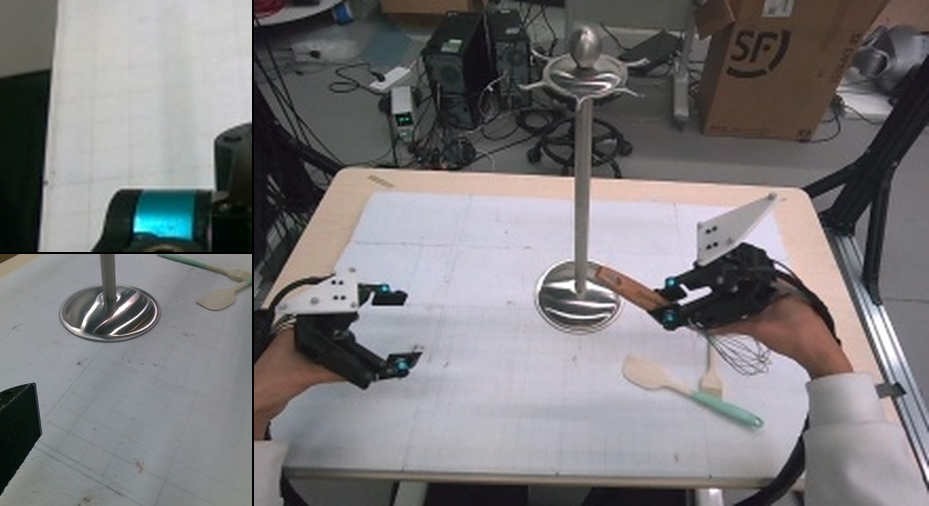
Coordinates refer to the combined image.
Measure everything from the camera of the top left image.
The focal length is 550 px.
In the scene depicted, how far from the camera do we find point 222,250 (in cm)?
7.6

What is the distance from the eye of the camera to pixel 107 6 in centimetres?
40.0

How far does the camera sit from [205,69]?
1.153 ft

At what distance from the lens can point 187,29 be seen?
372 millimetres

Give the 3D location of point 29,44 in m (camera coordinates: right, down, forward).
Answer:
(-0.200, -0.177, 1.285)

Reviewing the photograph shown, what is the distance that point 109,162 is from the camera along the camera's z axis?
334 mm

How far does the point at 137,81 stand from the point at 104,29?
0.05 m

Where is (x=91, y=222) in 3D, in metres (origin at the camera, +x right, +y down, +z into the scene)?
(-0.017, 0.054, 0.317)

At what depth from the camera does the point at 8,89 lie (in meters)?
0.54

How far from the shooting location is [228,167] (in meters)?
0.09

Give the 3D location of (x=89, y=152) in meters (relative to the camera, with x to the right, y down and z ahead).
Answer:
(-0.020, 0.016, 0.342)

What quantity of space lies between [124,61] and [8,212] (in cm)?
18.4

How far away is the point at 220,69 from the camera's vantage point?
348 mm

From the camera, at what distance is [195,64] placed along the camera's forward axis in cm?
35.6
